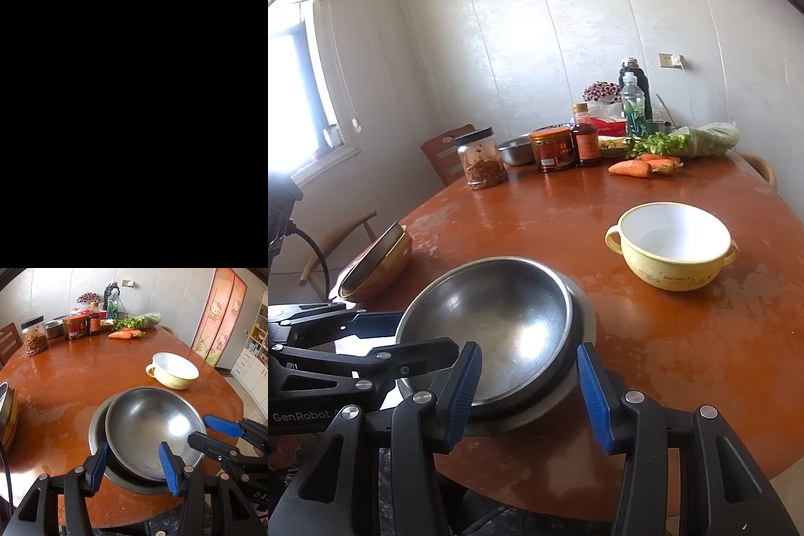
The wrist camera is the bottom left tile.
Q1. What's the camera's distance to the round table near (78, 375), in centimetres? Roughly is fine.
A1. That's 27 centimetres.

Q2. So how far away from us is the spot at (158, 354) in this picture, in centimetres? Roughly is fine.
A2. It's roughly 30 centimetres from the lens.

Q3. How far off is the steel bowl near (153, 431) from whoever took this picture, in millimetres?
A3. Around 157 millimetres.

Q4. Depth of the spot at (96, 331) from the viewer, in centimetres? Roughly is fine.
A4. 46 centimetres from the camera.

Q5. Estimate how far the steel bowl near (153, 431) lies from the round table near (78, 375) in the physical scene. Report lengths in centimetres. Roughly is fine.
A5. 22 centimetres

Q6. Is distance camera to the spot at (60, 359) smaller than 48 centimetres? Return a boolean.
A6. True

